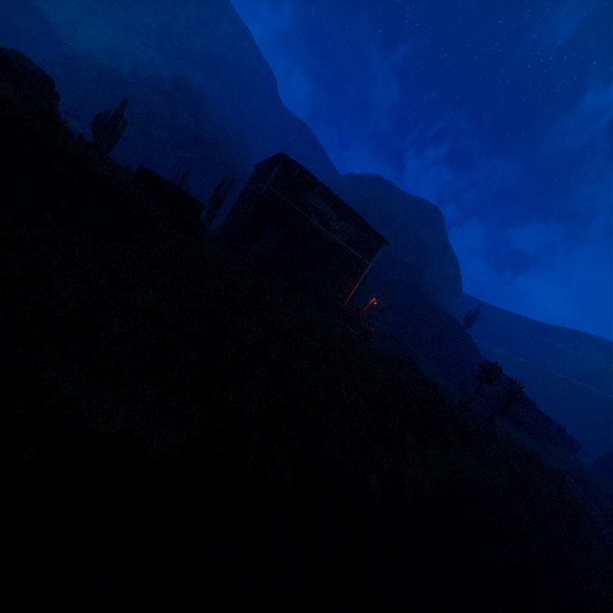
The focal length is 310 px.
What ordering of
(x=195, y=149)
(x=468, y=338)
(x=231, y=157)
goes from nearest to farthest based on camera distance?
(x=468, y=338), (x=195, y=149), (x=231, y=157)

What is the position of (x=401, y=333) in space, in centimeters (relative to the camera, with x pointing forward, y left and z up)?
(3694, -1149, -329)

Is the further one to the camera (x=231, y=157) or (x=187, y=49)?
(x=187, y=49)

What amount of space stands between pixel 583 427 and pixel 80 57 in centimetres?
9641

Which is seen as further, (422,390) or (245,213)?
(245,213)

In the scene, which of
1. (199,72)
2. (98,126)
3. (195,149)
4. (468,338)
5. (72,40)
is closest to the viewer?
(98,126)

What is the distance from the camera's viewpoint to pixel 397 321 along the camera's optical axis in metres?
37.6

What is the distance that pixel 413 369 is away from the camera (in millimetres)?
22328

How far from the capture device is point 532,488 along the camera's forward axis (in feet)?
44.7

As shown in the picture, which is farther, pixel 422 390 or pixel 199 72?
pixel 199 72

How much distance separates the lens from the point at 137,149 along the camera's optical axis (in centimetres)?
4016

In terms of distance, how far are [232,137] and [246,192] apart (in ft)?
142

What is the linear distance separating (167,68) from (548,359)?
379 feet

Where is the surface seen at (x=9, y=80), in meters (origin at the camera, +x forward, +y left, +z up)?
(13.48, 13.08, 9.92)

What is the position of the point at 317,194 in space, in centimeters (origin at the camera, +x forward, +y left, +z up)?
(2095, -75, 763)

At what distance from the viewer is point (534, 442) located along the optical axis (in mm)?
25062

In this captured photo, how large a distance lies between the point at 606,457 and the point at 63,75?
84962 millimetres

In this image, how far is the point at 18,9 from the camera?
48531 millimetres

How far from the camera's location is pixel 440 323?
1503 inches

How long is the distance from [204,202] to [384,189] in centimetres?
4059

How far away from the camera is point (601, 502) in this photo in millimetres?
22453

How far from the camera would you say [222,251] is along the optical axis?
15625 mm

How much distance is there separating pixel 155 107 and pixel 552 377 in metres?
82.2
